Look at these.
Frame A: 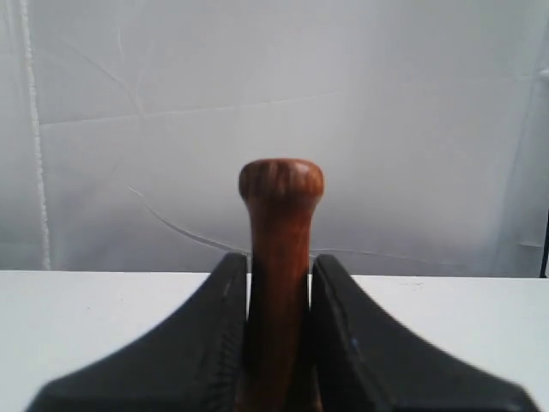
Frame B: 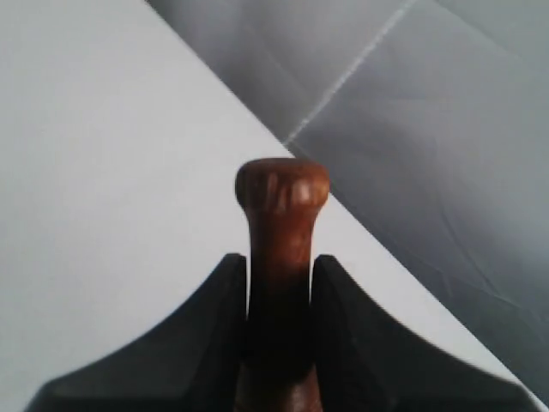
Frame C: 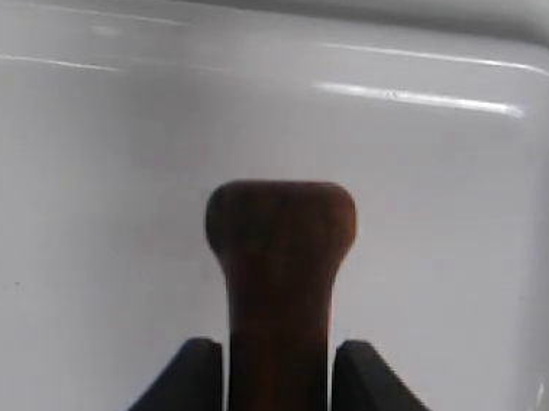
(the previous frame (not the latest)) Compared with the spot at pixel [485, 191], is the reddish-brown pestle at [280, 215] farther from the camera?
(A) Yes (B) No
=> (B)
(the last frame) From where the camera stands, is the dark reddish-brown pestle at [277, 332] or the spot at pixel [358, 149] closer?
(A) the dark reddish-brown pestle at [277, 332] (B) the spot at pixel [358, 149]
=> (A)
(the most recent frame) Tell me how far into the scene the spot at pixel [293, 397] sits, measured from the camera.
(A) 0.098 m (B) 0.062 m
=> (A)
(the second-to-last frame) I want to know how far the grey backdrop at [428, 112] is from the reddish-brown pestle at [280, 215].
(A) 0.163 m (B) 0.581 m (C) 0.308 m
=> (C)
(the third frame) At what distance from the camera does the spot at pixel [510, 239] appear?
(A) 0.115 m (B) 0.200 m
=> (B)
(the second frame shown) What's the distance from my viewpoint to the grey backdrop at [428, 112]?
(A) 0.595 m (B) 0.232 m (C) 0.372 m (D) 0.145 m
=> (C)
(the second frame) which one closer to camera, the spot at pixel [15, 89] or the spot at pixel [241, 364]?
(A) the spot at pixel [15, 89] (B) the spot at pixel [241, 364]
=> (B)
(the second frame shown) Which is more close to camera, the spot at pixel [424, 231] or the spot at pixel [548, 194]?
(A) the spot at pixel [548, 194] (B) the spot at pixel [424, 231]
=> (A)
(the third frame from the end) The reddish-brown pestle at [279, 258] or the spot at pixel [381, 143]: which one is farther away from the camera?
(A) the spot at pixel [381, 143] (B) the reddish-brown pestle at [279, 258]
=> (A)
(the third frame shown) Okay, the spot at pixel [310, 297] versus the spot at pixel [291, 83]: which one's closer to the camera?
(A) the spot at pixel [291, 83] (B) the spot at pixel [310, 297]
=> (B)
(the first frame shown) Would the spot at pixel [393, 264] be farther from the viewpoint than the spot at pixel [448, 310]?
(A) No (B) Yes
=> (B)
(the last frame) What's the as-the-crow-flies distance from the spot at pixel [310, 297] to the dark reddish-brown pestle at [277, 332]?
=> 0.007 m
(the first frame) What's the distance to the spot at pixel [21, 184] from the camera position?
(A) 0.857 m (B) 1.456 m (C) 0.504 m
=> (C)
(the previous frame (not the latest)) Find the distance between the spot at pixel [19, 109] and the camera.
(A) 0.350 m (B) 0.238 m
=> (A)
